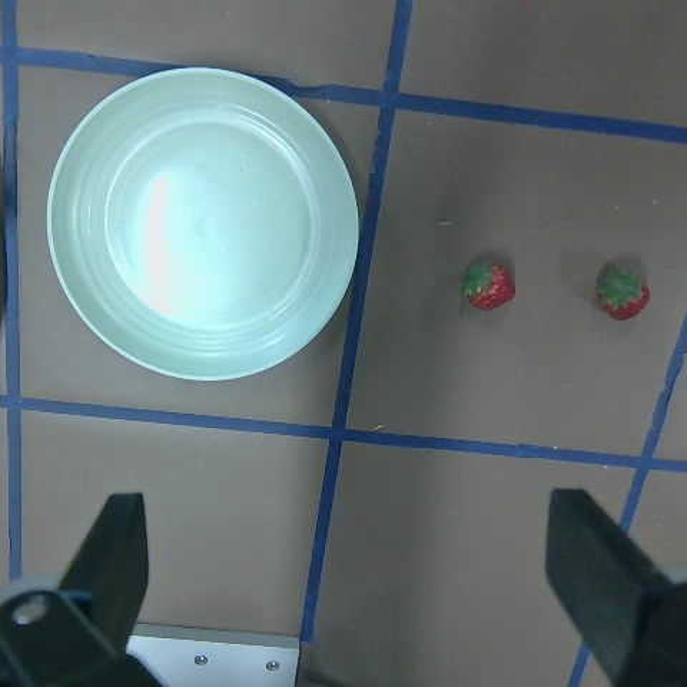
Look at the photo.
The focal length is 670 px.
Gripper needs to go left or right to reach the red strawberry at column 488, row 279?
Right

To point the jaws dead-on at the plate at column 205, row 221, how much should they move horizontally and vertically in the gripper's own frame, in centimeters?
Left: 7.9cm, up: 5.8cm

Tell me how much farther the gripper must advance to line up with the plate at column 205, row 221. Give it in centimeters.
29.8cm

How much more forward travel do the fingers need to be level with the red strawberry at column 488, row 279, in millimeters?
291mm

